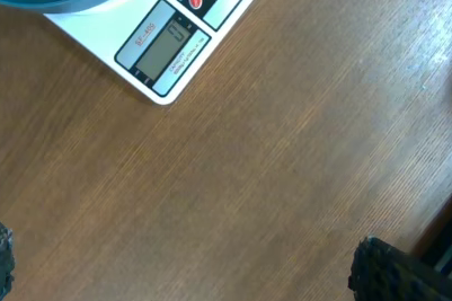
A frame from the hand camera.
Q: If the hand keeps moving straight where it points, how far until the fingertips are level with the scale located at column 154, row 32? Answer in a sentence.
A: Measured along the approach axis, the fingertips are short of the scale by 24.5 cm.
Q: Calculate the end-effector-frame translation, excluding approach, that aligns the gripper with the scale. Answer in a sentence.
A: The end effector points straight at the scale after shifting 2.9 cm left and 0.6 cm up.
